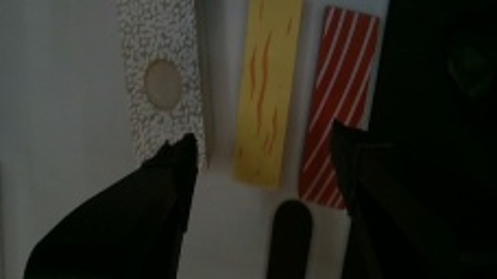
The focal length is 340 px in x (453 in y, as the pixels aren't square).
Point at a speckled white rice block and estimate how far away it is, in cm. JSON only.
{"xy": [162, 62], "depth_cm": 15.7}
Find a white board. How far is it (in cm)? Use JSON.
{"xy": [55, 1], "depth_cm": 17.7}
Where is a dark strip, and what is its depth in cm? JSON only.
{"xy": [286, 273], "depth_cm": 19.6}
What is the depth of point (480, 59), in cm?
16.5
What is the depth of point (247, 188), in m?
0.19
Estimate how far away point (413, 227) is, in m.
0.09
